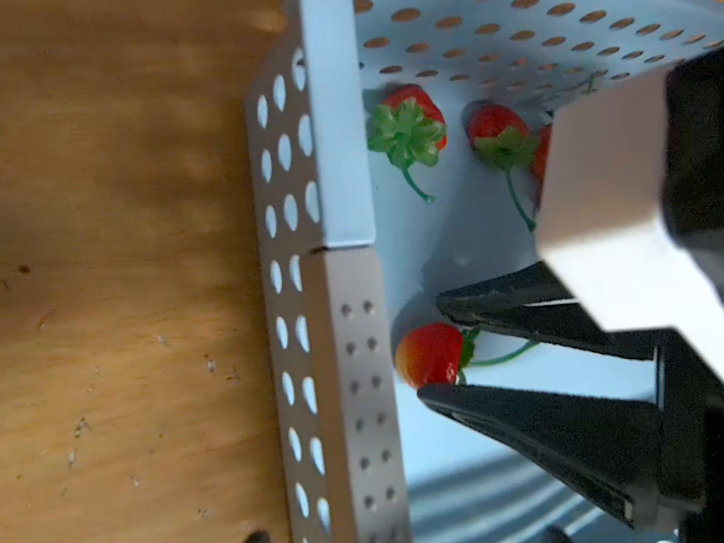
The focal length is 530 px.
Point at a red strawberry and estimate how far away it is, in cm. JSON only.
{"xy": [405, 130], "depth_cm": 18.9}
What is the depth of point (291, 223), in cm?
13.5
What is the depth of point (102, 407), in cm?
14.5
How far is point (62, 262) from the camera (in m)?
0.14
